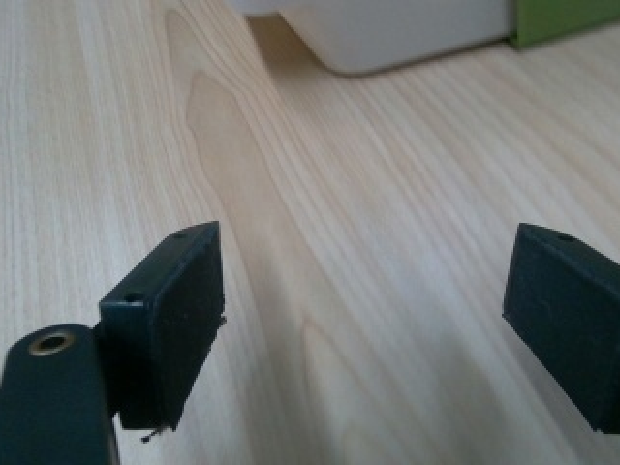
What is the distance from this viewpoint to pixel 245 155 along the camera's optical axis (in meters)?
0.162

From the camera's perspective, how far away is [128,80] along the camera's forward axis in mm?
193

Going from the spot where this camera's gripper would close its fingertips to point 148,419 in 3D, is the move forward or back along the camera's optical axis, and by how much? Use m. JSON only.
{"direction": "back", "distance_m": 0.045}

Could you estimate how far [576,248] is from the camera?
0.079 metres

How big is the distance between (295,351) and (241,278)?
0.029 metres

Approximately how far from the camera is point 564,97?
0.563 ft

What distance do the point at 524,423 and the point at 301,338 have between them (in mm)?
62

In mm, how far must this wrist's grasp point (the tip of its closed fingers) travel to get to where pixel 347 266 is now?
21

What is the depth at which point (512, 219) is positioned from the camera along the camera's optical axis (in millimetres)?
139

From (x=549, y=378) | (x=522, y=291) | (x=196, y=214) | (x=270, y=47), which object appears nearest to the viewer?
(x=522, y=291)

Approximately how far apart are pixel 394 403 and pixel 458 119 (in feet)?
0.373

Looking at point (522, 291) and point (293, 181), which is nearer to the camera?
point (522, 291)

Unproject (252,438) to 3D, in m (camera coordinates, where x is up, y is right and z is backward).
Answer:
(-0.052, -0.014, -0.107)

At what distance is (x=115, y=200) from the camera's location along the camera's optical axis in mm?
153

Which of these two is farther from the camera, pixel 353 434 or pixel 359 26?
pixel 359 26

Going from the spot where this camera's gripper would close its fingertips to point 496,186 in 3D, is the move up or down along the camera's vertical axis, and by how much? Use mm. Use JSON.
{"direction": "up", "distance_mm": 23}

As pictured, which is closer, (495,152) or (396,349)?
(396,349)

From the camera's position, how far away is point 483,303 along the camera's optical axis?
0.123 metres

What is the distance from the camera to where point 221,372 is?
4.58 inches

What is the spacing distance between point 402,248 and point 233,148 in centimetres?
7.6

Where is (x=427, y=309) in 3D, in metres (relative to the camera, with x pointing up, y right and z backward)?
(-0.023, 0.035, -0.123)

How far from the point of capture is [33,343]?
0.063 m

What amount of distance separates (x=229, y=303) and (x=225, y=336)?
0.034 feet

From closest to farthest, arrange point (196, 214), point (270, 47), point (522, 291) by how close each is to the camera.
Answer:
1. point (522, 291)
2. point (196, 214)
3. point (270, 47)

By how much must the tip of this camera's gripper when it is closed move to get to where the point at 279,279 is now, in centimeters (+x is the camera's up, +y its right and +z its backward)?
(-0.8, -2.2, -1.9)

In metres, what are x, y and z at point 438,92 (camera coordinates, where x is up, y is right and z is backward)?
(0.060, 0.055, -0.177)

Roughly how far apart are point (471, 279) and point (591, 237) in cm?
4.4
